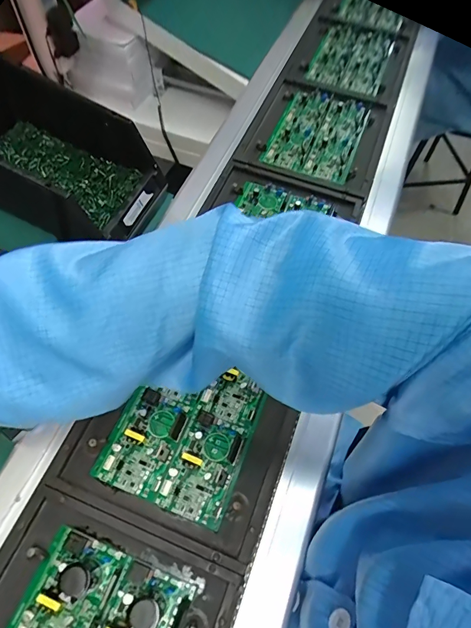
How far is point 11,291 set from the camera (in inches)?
10.48

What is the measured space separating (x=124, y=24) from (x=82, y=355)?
2.659 ft

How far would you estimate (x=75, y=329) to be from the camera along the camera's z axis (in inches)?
10.35

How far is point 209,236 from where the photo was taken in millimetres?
271

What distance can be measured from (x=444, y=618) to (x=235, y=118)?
0.723 metres

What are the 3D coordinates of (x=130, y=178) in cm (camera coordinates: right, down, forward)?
(-15.2, -19.6, 56.9)

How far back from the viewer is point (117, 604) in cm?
37.6

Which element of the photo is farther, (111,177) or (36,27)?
(36,27)

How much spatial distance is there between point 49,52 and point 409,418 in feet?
3.061

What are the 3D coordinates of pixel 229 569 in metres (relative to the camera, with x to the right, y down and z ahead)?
(-0.006, 0.251, 0.386)

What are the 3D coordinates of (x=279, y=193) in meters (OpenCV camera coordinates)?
(0.071, -0.195, 0.636)

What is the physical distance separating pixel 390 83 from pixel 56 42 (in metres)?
0.666

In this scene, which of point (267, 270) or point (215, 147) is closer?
point (267, 270)

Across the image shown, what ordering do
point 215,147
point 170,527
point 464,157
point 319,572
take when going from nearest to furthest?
point 319,572
point 170,527
point 215,147
point 464,157

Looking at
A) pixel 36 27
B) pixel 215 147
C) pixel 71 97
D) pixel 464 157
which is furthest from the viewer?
pixel 464 157

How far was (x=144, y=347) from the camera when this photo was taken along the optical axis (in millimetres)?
277

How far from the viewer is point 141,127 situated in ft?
2.864

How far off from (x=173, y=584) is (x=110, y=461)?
0.450 feet

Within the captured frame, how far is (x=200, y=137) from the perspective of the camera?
3.153ft

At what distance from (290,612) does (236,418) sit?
196 mm

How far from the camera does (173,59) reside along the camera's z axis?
2.767 ft

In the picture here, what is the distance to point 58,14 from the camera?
30.38 inches
